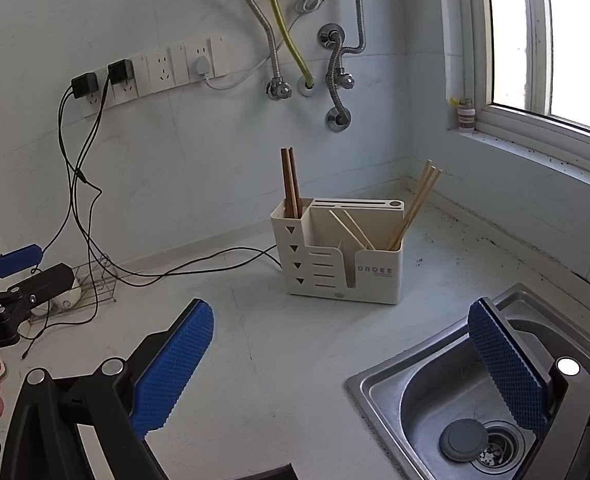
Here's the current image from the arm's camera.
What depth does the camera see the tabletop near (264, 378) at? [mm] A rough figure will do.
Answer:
approximately 456 millimeters
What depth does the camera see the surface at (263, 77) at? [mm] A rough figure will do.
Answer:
approximately 637 millimeters
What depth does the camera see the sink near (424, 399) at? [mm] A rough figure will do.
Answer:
approximately 456 millimeters
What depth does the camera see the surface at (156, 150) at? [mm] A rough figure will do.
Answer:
approximately 647 millimeters
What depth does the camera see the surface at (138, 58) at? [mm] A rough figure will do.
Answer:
approximately 526 millimeters
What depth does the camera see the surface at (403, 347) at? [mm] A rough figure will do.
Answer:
approximately 456 millimeters
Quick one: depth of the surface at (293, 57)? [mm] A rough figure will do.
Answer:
approximately 629 millimeters
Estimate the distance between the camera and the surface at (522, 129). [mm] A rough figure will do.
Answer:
approximately 515 millimeters
